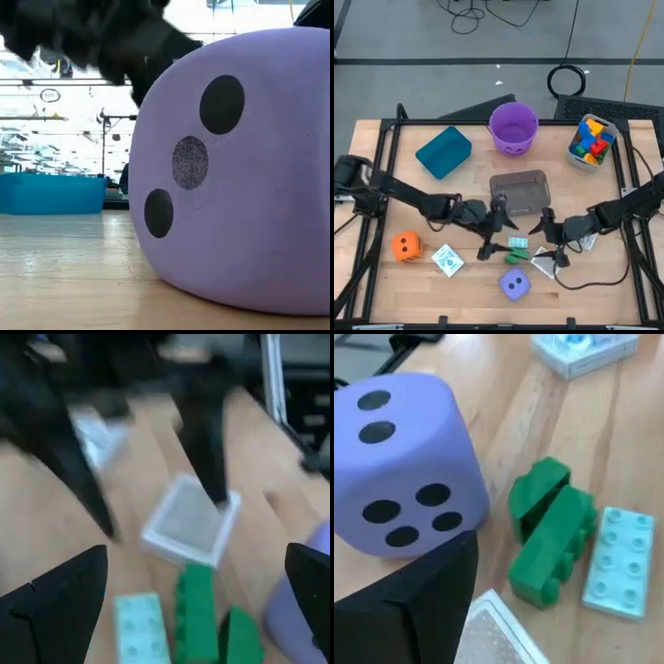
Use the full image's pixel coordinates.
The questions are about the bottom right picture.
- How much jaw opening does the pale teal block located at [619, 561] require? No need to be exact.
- Roughly 3 cm
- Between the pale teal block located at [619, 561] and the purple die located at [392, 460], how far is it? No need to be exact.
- Roughly 13 cm
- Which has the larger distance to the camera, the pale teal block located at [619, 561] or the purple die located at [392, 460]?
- The pale teal block
